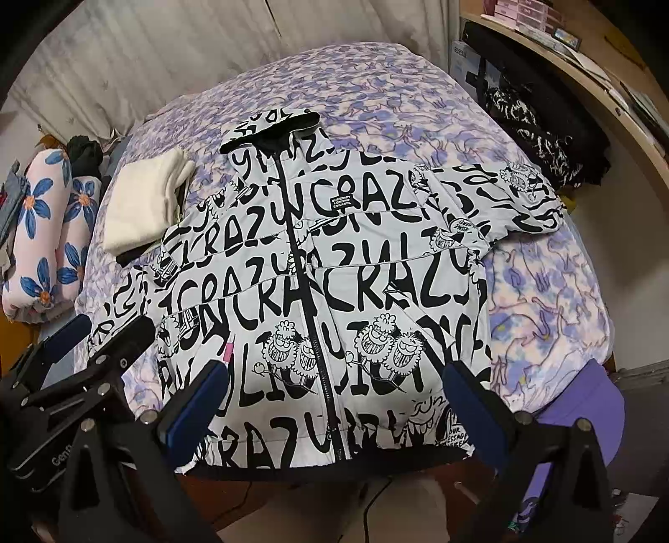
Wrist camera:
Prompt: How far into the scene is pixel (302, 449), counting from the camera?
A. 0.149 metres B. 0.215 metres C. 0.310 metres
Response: C

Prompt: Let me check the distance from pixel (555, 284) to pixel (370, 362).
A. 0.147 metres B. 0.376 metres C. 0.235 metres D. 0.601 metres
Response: B

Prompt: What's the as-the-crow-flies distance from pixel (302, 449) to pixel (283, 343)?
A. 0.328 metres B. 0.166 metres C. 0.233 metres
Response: B

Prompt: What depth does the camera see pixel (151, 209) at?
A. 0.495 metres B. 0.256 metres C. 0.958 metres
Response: A

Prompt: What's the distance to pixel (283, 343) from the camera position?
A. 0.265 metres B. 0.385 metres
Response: B

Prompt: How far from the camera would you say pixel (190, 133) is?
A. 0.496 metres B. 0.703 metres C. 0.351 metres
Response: B

